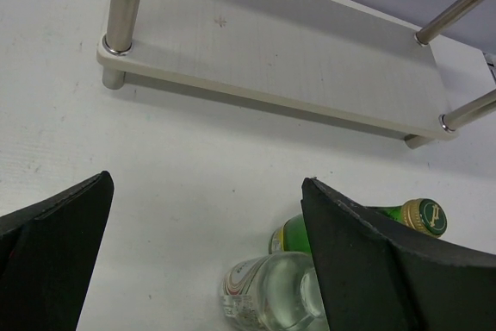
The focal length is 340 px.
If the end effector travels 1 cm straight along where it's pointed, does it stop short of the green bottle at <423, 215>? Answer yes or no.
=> yes
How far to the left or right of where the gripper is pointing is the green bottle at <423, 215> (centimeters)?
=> right 14.3
